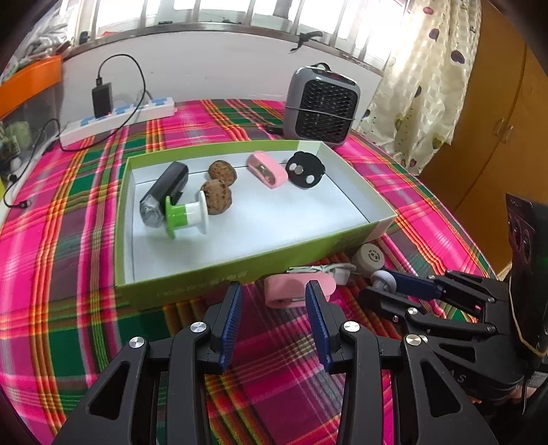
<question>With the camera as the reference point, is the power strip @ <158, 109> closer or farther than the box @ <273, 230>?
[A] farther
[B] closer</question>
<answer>[A]</answer>
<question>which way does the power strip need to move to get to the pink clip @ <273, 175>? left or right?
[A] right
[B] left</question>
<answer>[A]</answer>
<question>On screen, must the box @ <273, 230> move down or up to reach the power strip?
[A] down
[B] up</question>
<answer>[B]</answer>
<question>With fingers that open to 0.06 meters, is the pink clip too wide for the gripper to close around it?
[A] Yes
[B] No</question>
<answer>[B]</answer>
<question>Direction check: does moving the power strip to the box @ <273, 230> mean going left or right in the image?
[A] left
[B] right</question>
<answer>[B]</answer>
